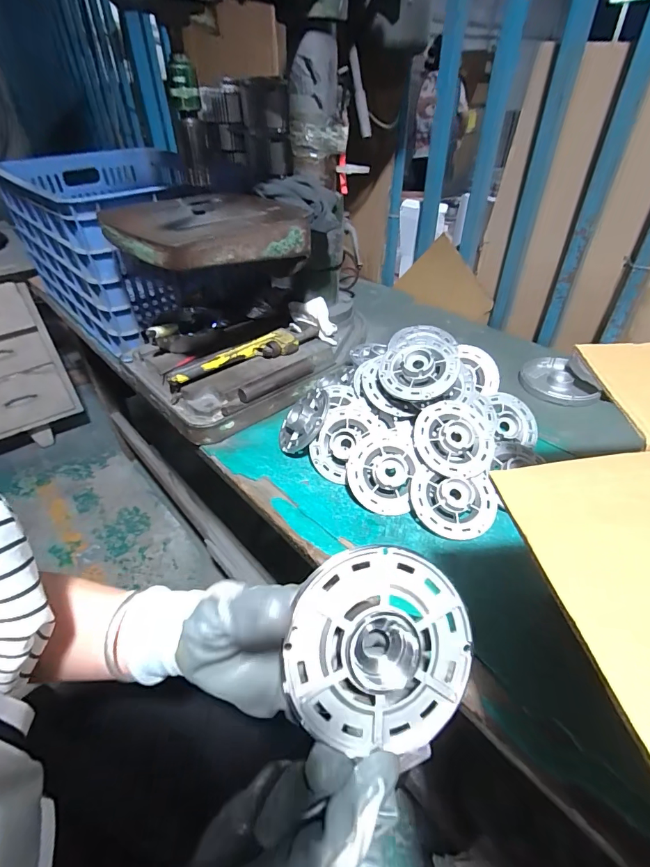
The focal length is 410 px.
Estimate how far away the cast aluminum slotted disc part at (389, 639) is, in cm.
24.1
